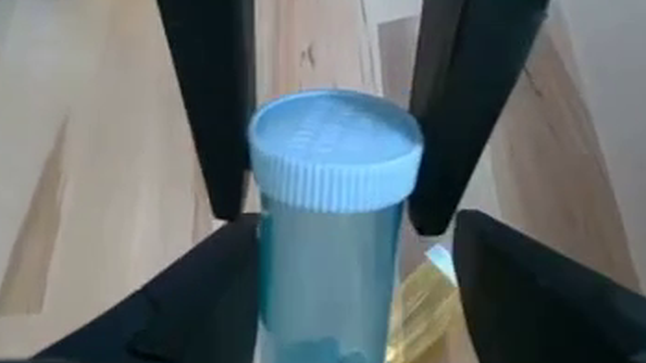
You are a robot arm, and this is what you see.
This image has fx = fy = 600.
Would the yellow bottle at pixel 428,306 survive a crop that discards the left half of the image?
Answer: yes
To centre the yellow bottle at pixel 428,306 in a zoomed-in view, which direction should the image itself be dragged, left or right?
Answer: left
